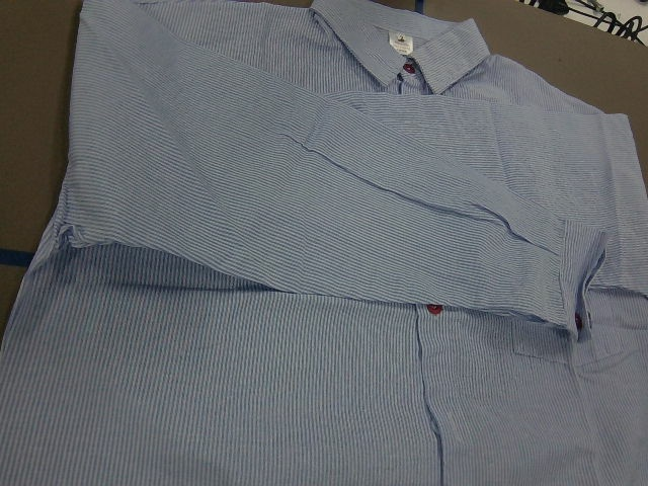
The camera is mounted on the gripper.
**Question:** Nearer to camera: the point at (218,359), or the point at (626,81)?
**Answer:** point at (218,359)

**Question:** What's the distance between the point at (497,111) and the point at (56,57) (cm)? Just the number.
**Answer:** 39.3

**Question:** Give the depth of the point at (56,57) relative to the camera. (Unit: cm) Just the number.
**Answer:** 34.6

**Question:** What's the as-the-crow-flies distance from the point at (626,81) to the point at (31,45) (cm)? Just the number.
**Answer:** 63.3

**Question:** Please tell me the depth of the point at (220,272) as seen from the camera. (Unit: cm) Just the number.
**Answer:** 32.6

